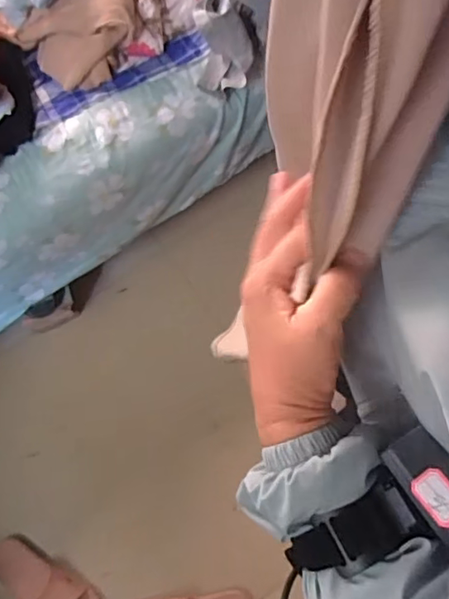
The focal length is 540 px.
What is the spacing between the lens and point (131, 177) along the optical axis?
1.041m

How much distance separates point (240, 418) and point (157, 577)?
1.227 ft

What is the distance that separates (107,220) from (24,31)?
39.2 cm

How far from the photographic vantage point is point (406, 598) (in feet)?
0.940

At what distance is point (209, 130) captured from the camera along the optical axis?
1.057m

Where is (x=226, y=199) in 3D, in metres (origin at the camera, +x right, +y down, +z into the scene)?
(0.004, -0.261, 1.385)

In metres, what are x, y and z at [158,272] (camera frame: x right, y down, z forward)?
(-0.171, -0.073, 1.394)

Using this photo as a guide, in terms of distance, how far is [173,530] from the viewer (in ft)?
4.029

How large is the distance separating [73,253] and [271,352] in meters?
0.898

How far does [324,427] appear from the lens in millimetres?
319

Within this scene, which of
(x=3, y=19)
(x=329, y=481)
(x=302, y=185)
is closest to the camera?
(x=329, y=481)

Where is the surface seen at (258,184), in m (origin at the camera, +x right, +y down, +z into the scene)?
(0.087, -0.302, 1.381)

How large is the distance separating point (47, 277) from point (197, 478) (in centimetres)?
56.8

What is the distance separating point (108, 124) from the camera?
1.012 m

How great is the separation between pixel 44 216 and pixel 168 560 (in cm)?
76.9

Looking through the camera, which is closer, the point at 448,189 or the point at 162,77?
the point at 448,189

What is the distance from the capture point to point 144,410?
135.8 cm

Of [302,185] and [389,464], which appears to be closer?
[389,464]

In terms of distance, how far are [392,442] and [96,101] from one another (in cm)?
92.3

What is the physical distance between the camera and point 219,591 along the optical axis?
1.183 metres

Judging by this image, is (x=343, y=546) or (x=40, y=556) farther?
(x=40, y=556)

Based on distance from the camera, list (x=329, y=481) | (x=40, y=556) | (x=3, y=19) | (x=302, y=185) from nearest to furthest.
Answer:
1. (x=329, y=481)
2. (x=302, y=185)
3. (x=3, y=19)
4. (x=40, y=556)

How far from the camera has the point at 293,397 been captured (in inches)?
12.41
